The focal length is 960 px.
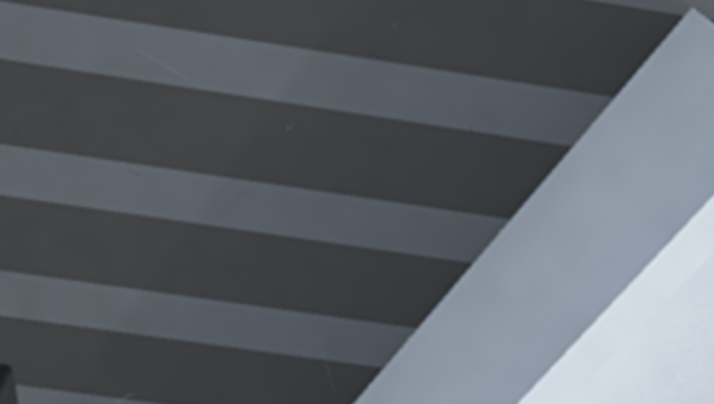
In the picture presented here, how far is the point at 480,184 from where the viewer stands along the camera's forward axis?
22.7 centimetres

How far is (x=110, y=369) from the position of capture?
25.6cm

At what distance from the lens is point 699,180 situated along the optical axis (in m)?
0.164

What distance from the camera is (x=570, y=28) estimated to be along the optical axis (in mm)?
209
